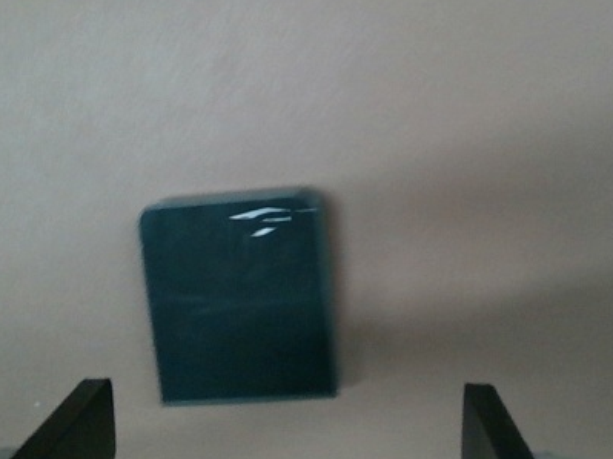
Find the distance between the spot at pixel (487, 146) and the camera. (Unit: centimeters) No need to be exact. 23 cm
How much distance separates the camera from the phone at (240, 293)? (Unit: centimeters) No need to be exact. 24 cm
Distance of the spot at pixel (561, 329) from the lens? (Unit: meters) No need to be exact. 0.24 m
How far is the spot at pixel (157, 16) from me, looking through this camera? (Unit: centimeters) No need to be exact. 24 cm
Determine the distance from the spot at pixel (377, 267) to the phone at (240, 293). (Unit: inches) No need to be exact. 2 in
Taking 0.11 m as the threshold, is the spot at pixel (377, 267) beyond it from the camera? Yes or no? yes
